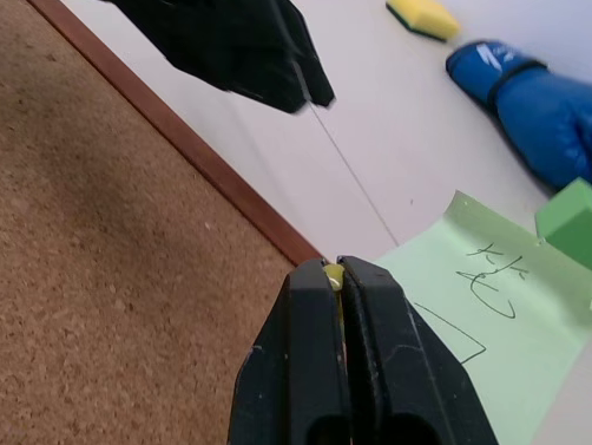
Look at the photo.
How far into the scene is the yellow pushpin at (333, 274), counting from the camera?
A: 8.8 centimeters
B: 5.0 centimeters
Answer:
A: 8.8 centimeters
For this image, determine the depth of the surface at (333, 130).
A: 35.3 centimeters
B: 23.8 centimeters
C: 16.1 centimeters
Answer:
A: 35.3 centimeters
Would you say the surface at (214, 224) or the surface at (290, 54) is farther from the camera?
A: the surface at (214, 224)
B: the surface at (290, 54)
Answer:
A: the surface at (214, 224)
